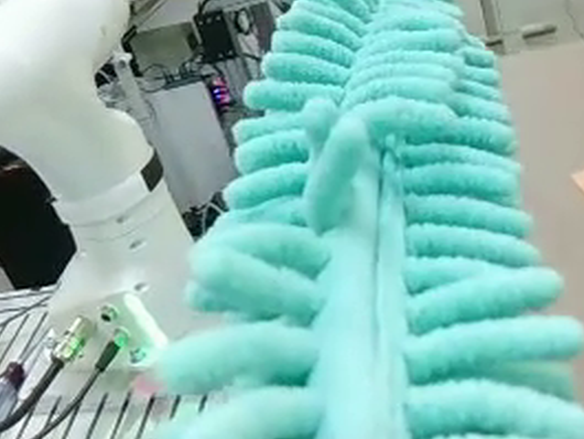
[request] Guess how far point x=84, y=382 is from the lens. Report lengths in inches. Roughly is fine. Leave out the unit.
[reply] 32
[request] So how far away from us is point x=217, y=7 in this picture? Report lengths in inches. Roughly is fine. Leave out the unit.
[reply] 84
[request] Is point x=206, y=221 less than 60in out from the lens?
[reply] No
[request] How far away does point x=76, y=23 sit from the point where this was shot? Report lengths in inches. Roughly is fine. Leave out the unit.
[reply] 26
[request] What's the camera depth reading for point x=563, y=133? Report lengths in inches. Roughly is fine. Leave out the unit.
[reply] 27
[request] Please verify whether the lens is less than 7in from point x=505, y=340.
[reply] Yes
